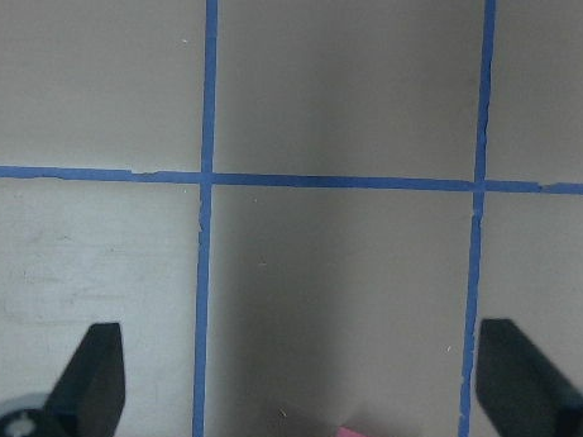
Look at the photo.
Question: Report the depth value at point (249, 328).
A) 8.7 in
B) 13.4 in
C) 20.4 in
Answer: C)

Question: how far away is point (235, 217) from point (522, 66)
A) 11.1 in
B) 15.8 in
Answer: A)

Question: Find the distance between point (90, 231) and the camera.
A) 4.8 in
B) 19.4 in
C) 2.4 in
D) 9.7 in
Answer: B)

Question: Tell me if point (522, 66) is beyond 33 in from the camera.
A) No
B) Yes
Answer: A)

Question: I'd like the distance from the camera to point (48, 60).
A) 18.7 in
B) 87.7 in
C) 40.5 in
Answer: A)

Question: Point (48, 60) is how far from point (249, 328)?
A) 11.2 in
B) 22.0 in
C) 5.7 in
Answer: A)

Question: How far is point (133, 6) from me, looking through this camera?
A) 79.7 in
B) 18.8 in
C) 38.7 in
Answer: B)

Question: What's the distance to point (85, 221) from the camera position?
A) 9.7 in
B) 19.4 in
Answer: B)

